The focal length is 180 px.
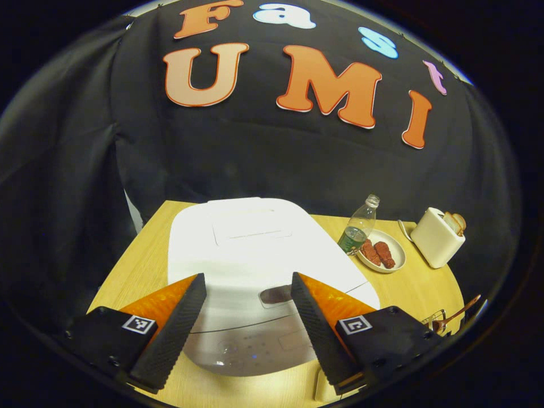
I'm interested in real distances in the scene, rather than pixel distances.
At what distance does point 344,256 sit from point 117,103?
0.963 metres

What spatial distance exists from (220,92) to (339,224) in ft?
2.199

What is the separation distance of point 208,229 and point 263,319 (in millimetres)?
149

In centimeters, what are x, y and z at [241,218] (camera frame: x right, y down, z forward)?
(-4.5, 2.4, 26.4)

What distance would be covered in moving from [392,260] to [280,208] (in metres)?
0.432

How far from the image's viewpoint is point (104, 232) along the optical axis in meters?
0.555

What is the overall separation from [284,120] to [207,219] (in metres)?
0.460

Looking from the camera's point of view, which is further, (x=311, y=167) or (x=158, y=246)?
(x=311, y=167)

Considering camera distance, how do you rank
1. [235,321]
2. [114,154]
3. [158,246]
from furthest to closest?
[114,154], [158,246], [235,321]

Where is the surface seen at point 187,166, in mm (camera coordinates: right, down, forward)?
(-325, -167, 640)

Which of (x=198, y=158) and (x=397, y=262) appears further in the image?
(x=198, y=158)

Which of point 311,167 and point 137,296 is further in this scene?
point 311,167

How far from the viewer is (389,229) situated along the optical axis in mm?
636

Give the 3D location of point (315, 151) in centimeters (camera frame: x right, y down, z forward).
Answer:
(15.4, -20.6, 59.3)

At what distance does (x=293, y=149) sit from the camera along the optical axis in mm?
592

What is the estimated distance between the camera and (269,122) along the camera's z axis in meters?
0.537

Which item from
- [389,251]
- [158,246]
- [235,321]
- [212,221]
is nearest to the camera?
[235,321]

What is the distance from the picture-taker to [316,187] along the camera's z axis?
0.677 m

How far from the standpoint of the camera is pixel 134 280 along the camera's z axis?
29.8 cm

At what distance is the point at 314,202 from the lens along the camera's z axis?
71.5 centimetres

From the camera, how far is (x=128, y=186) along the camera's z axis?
0.679 m

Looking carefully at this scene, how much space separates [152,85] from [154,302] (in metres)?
0.798

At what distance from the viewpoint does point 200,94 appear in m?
0.473
